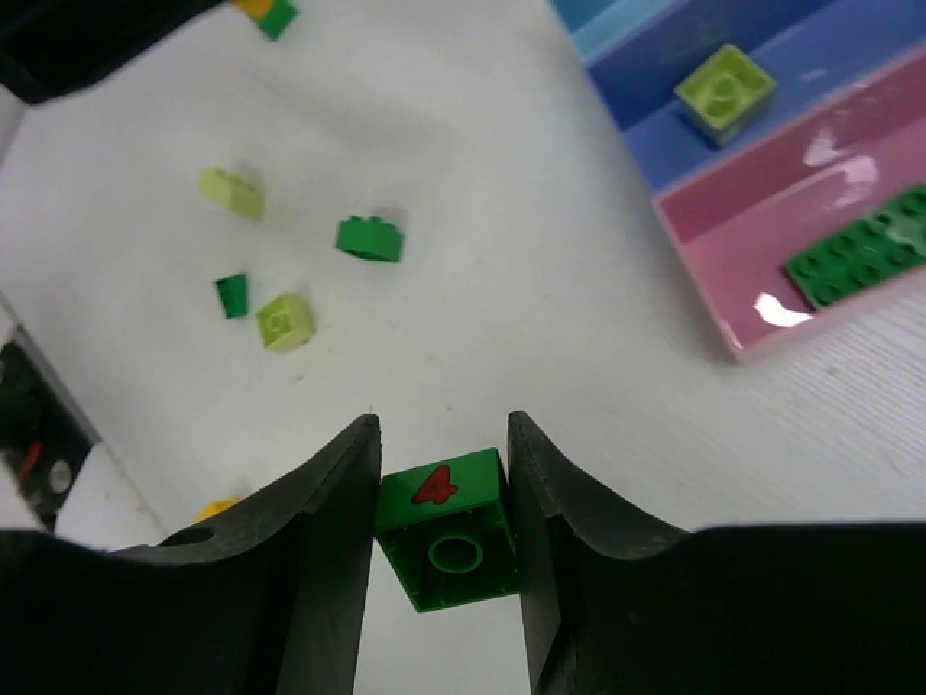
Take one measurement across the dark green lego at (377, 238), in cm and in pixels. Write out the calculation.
True size ~ 4.2 cm
Edge pixels: (338, 235), (403, 240)
Apparent size = sqrt((403 - 338)**2 + (240 - 235)**2) = 65 px
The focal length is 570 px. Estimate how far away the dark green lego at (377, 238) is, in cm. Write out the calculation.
Depth = focal length * true size / apparent size = 570 * 4.2 / 65 = 36.8 cm
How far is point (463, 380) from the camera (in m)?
0.355
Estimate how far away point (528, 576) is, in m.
0.098
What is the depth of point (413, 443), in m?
0.367
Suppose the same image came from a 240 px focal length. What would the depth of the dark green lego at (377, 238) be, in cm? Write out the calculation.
Depth = focal length * true size / apparent size = 240 * 4.2 / 65 = 15.5 cm
